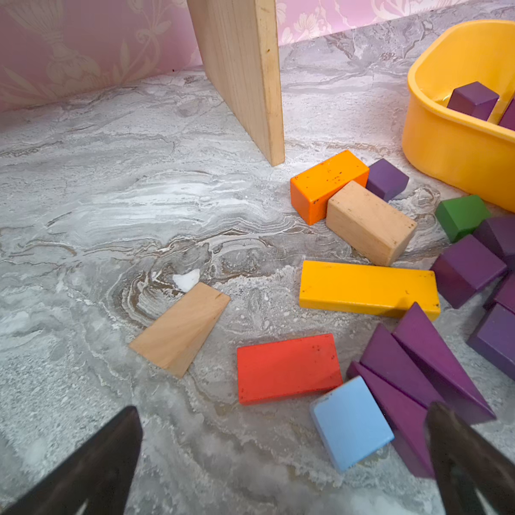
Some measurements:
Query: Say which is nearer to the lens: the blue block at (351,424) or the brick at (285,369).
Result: blue block
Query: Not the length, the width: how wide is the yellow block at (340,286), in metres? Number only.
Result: 0.031
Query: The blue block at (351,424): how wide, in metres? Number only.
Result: 0.031
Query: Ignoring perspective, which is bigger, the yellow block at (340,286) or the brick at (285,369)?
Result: yellow block
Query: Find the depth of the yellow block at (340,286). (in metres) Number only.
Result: 0.196
